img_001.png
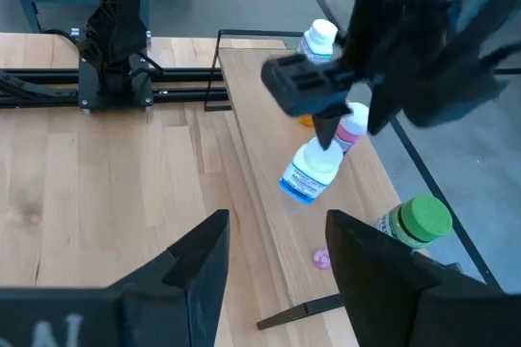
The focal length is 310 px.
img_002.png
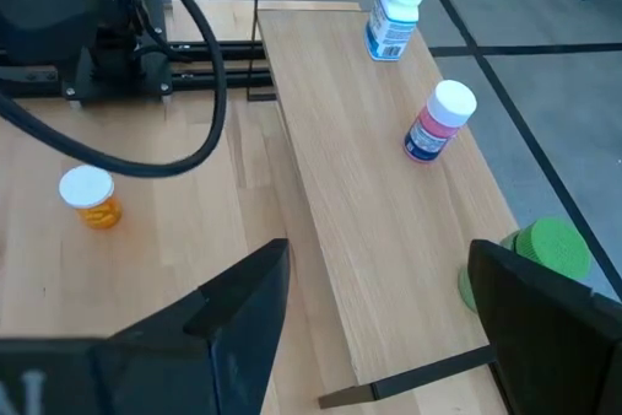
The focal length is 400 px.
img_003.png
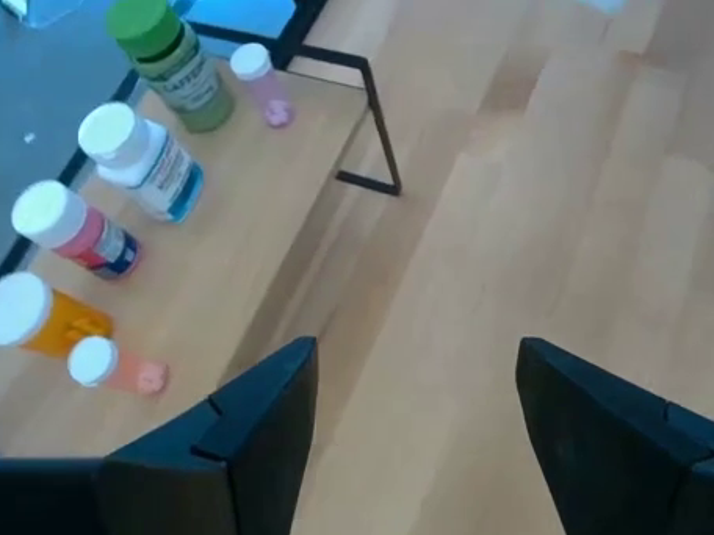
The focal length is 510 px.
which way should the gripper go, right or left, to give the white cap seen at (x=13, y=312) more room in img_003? Right
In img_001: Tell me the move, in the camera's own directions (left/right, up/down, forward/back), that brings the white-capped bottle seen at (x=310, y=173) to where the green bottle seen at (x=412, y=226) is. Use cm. 9.2 centimetres right, 5.2 centimetres down and 3.9 centimetres back
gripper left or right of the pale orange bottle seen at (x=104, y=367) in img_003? Right
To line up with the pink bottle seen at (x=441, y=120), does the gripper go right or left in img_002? Right
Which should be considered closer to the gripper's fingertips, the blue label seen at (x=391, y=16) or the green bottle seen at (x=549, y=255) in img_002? The green bottle
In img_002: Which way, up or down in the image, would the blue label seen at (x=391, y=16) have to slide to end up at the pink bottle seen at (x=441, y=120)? Down
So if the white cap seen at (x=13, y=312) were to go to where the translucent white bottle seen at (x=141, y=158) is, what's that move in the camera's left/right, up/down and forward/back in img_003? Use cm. 6.2 centimetres right, 9.7 centimetres up and 3.1 centimetres forward
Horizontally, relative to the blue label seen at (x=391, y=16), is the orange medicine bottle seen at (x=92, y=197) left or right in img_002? Left
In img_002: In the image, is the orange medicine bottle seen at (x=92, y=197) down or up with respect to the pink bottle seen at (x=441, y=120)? Down
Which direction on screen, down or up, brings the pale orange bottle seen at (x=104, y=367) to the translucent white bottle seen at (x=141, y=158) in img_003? Up
